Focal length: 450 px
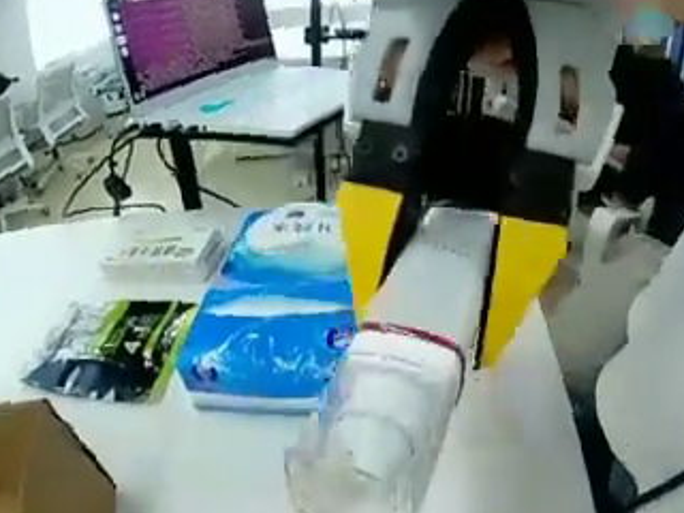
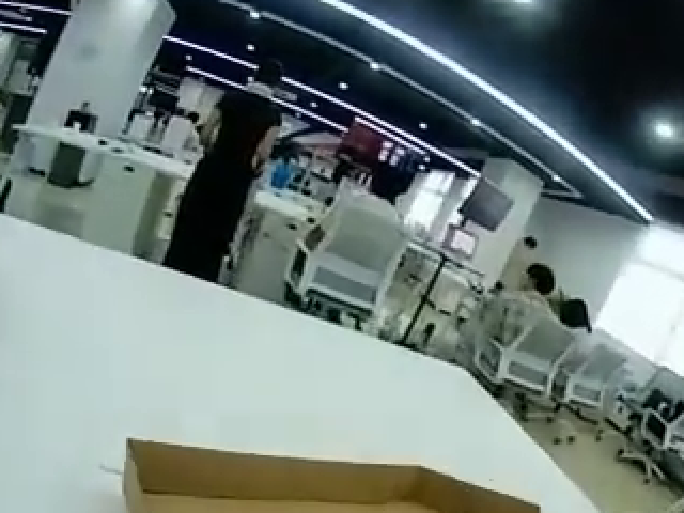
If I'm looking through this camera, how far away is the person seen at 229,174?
2588 mm.
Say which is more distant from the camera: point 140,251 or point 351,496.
Point 140,251.
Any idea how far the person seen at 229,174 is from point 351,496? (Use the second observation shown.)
2423 mm.
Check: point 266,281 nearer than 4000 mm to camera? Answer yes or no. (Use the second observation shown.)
Yes.
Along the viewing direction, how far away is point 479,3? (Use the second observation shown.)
3013 mm.
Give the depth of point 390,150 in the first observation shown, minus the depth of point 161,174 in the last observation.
-2660 mm.
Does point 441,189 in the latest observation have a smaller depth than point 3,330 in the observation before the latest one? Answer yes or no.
No.
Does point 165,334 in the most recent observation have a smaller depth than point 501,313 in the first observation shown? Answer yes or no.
No.
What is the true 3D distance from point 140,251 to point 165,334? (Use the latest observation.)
2669 mm.
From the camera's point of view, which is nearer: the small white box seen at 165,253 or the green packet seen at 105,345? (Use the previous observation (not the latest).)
The green packet.
